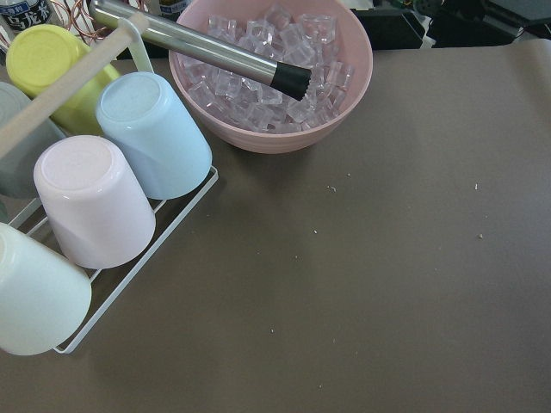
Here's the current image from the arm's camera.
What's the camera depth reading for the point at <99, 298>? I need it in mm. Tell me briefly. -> 386 mm, roughly.
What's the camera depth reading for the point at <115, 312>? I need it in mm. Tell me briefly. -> 382 mm, roughly.
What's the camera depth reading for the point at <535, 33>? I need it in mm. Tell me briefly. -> 559 mm, roughly.
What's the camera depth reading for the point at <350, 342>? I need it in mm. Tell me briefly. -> 386 mm, roughly.
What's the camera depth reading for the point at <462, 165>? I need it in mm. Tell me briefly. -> 465 mm, roughly.
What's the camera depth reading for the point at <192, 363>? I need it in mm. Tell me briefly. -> 370 mm, roughly.
